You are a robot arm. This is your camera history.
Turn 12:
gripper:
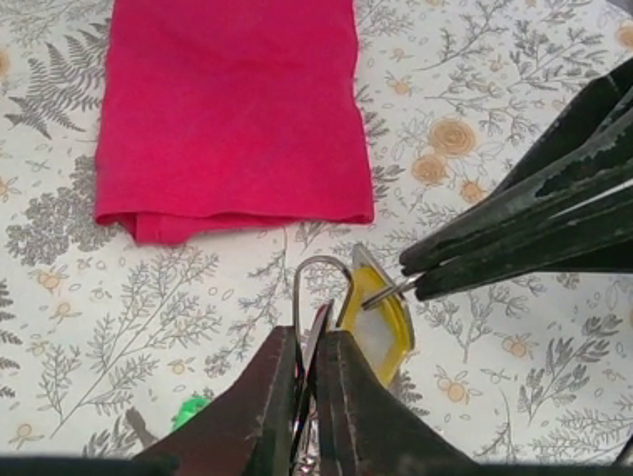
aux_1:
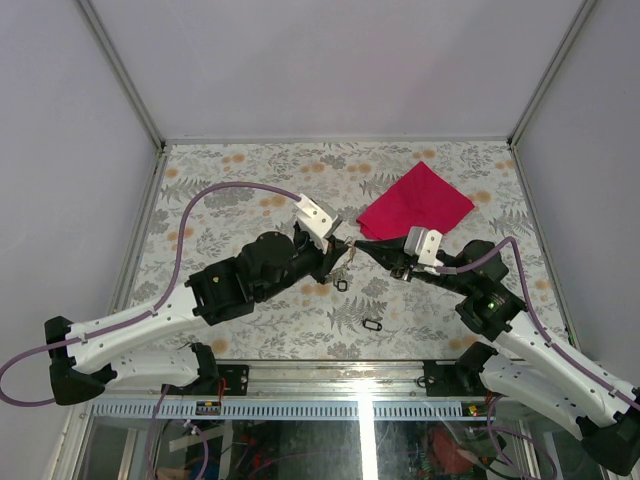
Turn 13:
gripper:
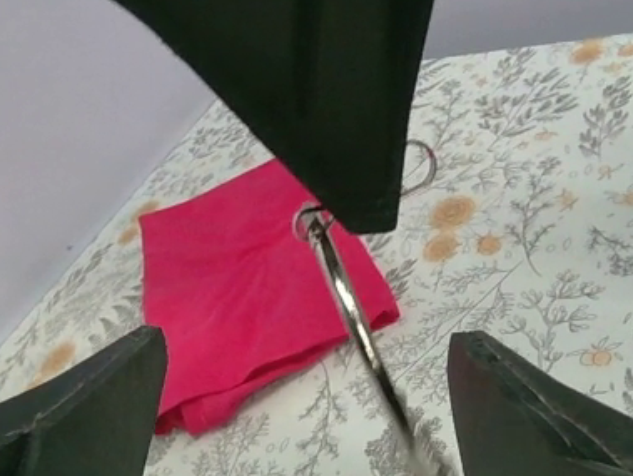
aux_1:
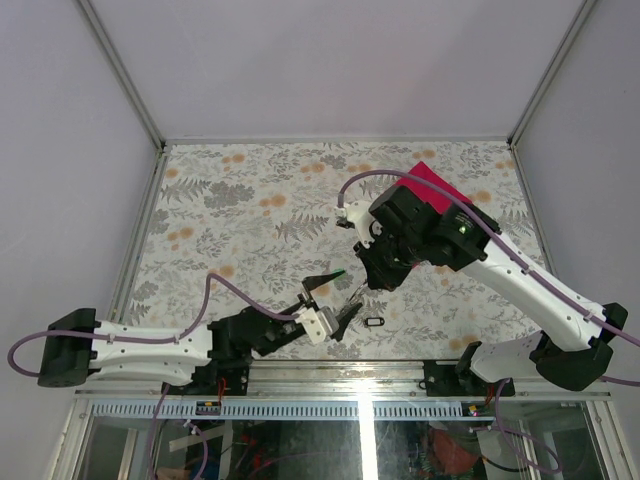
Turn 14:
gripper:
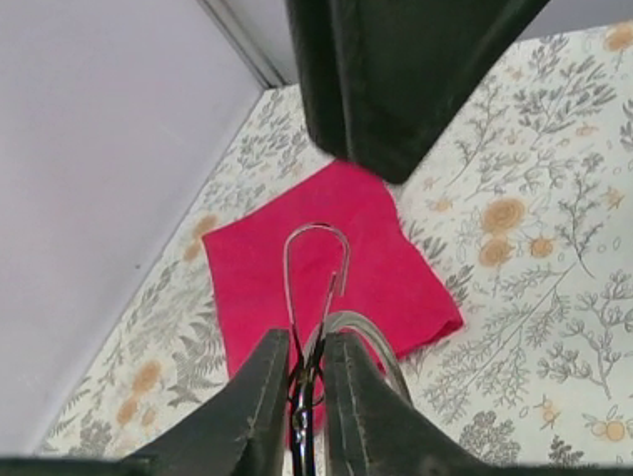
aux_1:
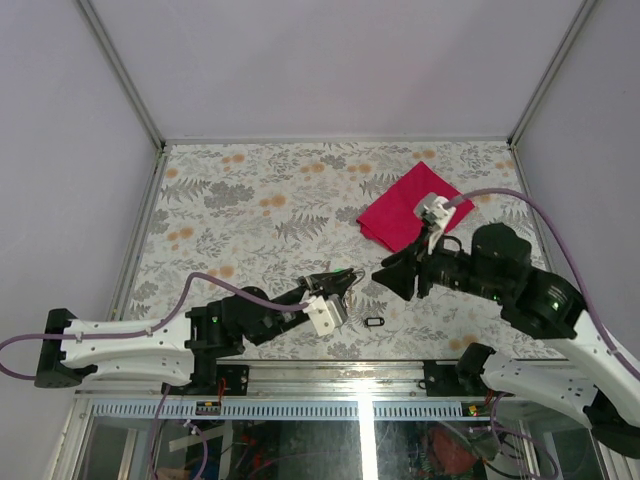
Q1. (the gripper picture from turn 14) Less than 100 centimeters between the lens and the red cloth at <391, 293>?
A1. yes

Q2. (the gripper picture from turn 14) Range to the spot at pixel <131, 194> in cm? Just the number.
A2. 85.3

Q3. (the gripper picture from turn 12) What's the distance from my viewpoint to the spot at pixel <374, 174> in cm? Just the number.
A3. 53.0

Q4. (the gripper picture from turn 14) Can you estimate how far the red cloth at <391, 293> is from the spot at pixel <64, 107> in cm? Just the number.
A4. 47.7

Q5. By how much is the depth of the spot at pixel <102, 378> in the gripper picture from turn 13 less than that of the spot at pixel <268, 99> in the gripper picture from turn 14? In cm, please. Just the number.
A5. 85.4

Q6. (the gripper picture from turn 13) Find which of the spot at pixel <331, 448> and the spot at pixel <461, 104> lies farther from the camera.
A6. spot at pixel <461, 104>

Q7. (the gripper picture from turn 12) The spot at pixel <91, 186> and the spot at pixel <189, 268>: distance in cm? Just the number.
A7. 10.9

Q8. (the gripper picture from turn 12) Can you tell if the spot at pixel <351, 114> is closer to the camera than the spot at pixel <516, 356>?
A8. no

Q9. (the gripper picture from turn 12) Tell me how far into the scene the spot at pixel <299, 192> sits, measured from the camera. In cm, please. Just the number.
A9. 49.8

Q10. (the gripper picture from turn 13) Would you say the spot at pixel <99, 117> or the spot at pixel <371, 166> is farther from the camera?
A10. spot at pixel <99, 117>

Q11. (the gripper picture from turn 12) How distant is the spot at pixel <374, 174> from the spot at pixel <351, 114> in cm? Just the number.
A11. 5.4

